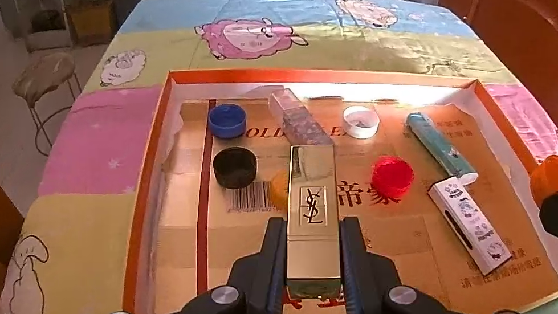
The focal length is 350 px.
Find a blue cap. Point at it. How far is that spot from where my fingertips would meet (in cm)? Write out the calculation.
Where the fingertips would meet: pixel (315, 228), depth: about 13.1 cm
Blue cap: pixel (226, 119), depth: about 27.0 cm
Forward = object depth - fingertip depth = 27.0 - 13.1 = 13.9 cm
Right of the fingertips: about -7.0 cm
Down from the fingertips: about -4.9 cm
Distance = sqrt(forward^2 + right^2 + down^2) = sqrt(13.9^2 + (-7.0)^2 + (-4.9)^2) = 16.3 cm
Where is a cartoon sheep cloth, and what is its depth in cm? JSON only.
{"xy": [262, 36], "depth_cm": 40.7}
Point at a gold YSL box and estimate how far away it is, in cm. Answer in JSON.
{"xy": [312, 212], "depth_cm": 11.9}
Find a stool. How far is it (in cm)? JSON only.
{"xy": [48, 81], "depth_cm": 87.5}
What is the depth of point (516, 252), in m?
0.222
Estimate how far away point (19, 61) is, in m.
1.362
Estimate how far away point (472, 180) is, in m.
0.259
